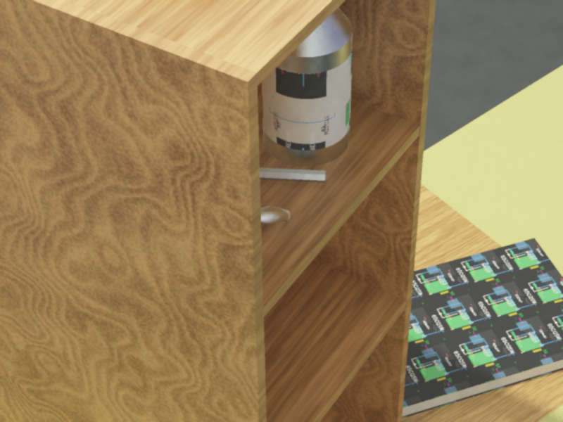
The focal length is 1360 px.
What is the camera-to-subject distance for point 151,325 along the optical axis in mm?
933

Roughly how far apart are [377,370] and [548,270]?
0.284 metres

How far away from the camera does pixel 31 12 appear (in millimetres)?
798

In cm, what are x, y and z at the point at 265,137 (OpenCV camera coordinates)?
(-1.1, -5.3, 97.4)

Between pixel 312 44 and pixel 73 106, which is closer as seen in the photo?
pixel 73 106

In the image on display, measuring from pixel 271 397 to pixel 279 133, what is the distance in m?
0.222

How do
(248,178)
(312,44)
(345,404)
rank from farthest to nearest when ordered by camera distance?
(345,404) → (312,44) → (248,178)

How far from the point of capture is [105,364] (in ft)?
3.282

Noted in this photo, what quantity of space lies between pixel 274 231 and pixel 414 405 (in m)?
0.421

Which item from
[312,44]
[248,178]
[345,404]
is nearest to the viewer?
[248,178]

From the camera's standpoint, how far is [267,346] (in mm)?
1091

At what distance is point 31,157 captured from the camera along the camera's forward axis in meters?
0.890

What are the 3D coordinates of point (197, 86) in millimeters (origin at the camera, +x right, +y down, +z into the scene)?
(-47, -70, 757)

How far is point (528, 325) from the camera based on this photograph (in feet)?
4.415

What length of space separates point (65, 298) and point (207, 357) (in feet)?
0.408

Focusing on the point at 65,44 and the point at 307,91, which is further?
the point at 307,91

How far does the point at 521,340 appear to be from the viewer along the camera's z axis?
4.368 ft

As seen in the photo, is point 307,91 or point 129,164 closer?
point 129,164

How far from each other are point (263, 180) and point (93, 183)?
0.138 metres

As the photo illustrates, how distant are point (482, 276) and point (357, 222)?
1.093ft

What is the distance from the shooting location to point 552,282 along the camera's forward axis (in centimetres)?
138.9

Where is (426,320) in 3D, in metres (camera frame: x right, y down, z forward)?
(0.145, 0.109, 1.352)

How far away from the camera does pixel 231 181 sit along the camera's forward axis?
0.791m
